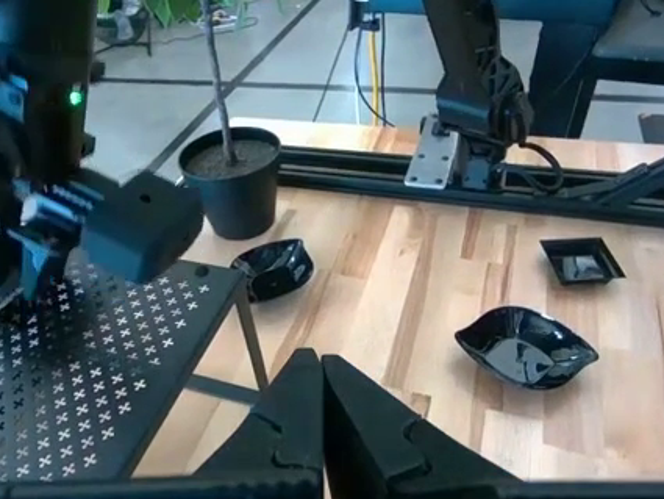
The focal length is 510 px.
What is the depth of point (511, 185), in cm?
60.8
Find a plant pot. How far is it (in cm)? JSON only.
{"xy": [238, 188], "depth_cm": 56.0}
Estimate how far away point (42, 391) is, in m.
0.29
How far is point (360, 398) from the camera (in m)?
0.08
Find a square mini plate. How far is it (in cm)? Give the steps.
Location: (581, 260)
Edge pixels: (549, 263), (615, 260)
Apparent span = √((615 − 549)² + (263 − 260)²) = 66 px
True span ≈ 6.4 cm
Depth = focal length × true span ÷ apparent span = 510 × 6.4 ÷ 66 = 49.5 cm
